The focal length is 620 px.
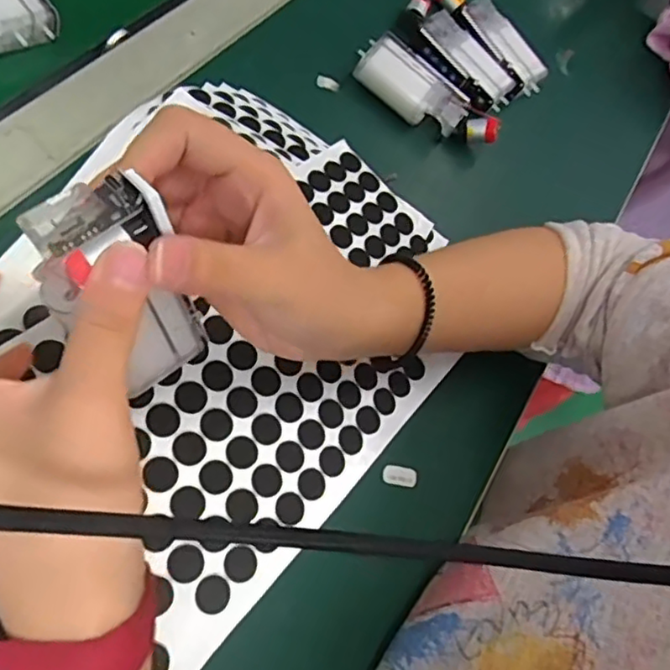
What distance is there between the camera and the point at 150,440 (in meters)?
0.267

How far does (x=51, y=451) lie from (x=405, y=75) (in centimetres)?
36.8

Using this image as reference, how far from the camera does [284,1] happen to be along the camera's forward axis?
44.1 centimetres

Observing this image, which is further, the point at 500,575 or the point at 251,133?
the point at 251,133

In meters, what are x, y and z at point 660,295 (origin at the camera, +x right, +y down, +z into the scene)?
(0.155, -0.019, 0.297)

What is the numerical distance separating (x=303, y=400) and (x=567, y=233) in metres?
0.177

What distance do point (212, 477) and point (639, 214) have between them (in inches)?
27.22

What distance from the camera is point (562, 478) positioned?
335 millimetres

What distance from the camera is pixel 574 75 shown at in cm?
55.4

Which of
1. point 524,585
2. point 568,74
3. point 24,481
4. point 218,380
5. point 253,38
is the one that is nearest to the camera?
point 24,481

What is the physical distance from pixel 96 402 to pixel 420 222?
0.282 meters

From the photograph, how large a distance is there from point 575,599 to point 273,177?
19.6cm

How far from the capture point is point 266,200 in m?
0.220

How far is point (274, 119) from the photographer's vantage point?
39.2cm

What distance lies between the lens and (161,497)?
25.9 centimetres

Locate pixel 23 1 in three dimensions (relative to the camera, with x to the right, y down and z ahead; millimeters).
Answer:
(-171, -182, 341)

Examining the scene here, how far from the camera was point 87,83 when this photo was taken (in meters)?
0.365

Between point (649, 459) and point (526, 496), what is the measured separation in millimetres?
84

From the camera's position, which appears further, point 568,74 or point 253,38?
point 568,74

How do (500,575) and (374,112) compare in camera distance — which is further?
(374,112)

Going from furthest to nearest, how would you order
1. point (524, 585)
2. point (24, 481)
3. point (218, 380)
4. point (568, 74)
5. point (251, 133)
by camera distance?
point (568, 74) → point (251, 133) → point (218, 380) → point (524, 585) → point (24, 481)

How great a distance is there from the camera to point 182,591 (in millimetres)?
249

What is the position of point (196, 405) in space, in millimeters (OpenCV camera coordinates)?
(-63, 32, 284)
